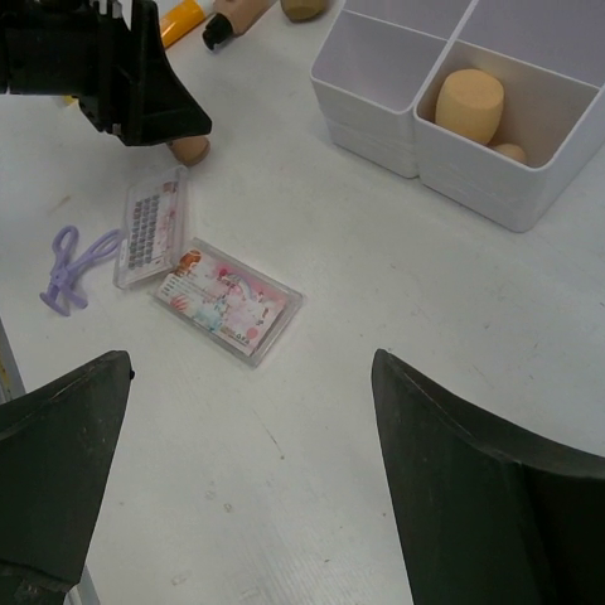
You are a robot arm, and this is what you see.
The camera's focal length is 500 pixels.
Ignoring sideways offset, the tan-orange egg-shaped sponge seen at [470, 95] is ahead of the fingertips along the approach axis by 21.2 cm.
Lining my fingers up with the tan-orange egg-shaped sponge seen at [470, 95] takes a sideways move of 12.8 cm to the right.
